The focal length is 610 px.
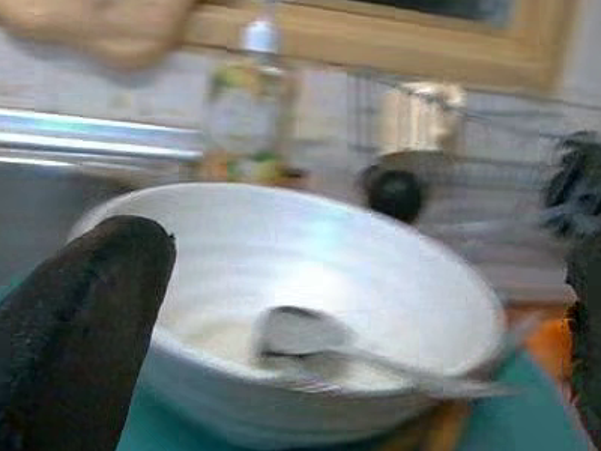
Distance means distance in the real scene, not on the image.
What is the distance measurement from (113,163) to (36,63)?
134 millimetres

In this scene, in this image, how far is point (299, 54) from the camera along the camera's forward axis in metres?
0.637

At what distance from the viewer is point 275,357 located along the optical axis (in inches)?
10.40

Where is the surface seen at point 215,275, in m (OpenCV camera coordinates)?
(-0.040, 0.024, 0.296)

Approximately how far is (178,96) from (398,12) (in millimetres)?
282

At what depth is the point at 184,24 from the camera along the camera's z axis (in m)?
0.602

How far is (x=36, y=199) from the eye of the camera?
0.542 metres

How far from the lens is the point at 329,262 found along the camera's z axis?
30.4 centimetres

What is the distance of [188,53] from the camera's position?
2.010 feet

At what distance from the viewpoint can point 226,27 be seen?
616 millimetres

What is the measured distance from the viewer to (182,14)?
59.2 cm

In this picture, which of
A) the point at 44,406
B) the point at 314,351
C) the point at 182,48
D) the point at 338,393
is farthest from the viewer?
the point at 182,48

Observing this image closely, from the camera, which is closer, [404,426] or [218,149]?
[404,426]

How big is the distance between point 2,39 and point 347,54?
343 millimetres

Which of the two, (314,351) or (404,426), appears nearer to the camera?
(404,426)

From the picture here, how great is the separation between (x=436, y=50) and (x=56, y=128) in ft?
1.352

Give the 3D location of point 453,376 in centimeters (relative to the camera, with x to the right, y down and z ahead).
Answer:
(5.0, 4.9, 19.9)
